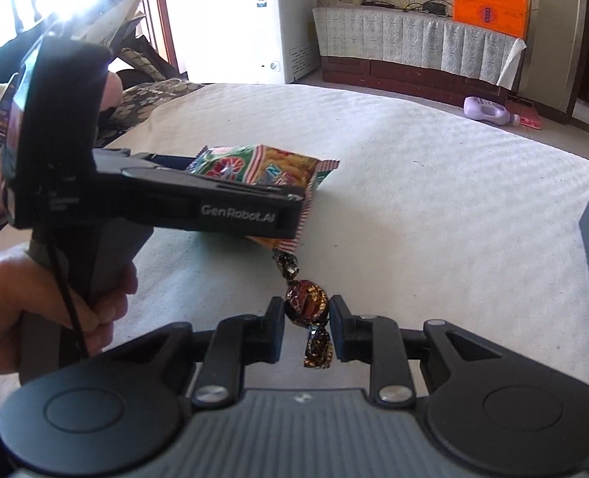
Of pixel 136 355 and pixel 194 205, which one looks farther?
pixel 194 205

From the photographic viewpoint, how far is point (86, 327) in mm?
126

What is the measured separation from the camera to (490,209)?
0.811 feet

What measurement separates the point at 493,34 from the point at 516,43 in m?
0.134

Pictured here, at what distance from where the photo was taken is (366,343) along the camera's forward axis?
92mm

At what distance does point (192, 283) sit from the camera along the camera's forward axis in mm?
221

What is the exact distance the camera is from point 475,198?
25.9 cm

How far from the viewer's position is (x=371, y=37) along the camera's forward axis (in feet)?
4.887

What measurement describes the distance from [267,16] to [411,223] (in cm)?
179.7

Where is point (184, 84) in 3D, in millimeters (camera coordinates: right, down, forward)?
(-247, -338, 604)

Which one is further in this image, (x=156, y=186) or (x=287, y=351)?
(x=287, y=351)

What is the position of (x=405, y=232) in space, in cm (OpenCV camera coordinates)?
(8.8, -0.5, 23.9)

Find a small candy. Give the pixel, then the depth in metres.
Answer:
(307, 299), 0.124 metres

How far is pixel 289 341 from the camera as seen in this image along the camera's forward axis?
181 millimetres

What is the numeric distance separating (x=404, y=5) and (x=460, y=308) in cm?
218.0

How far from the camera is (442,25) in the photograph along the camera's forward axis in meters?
1.213

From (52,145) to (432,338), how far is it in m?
0.146

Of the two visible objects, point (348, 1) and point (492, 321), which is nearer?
point (492, 321)
